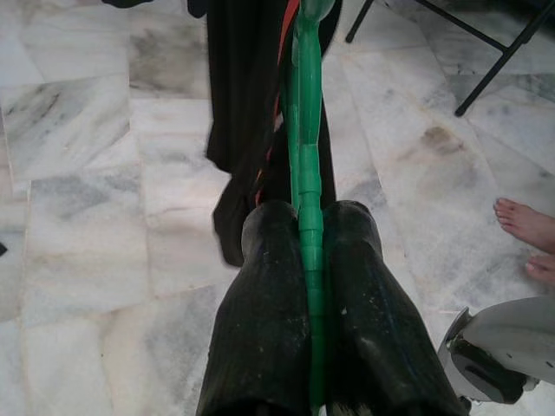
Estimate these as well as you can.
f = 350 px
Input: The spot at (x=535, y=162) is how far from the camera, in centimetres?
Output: 96.3 cm
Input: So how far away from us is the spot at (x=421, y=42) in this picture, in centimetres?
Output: 111.5 cm
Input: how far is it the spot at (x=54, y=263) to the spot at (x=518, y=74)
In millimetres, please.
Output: 1401 mm
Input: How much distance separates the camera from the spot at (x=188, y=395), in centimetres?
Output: 69.5 cm
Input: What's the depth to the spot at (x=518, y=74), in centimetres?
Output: 109.5 cm
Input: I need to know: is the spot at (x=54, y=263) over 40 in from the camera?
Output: No
